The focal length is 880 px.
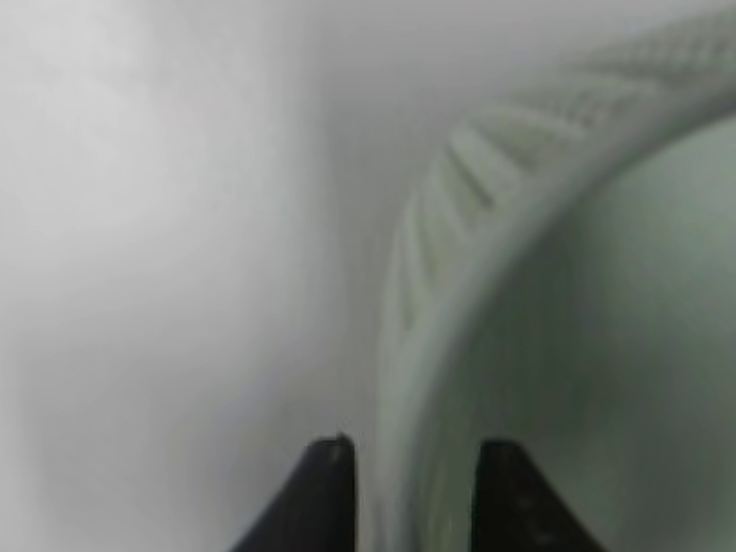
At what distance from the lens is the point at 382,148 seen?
153 millimetres

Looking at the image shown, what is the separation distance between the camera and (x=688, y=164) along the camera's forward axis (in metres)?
0.157

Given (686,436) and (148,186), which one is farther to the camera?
(686,436)

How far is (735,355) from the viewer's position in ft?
0.555

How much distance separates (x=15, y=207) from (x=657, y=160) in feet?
0.366

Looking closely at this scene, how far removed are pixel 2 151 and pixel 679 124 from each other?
115 millimetres

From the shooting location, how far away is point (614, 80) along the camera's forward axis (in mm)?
153

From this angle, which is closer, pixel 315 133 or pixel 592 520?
pixel 315 133

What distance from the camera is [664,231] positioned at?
161 millimetres

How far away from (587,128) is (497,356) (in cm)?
4.5

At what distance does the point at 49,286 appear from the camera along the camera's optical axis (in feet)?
0.511

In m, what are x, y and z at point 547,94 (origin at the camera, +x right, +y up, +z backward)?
(0.031, 0.031, -0.152)

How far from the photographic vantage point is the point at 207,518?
0.563 ft

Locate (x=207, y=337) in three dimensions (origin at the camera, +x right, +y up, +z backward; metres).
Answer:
(-0.029, -0.011, -0.161)

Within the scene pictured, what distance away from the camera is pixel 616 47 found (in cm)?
15.1

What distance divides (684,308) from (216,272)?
8.7 cm

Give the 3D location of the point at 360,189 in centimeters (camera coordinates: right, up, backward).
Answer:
(-0.1, 1.5, -15.5)

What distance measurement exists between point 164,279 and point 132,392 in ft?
0.074

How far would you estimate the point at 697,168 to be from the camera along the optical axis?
0.518 ft

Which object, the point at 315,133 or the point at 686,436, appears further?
the point at 686,436

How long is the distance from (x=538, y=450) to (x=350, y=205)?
0.061 metres
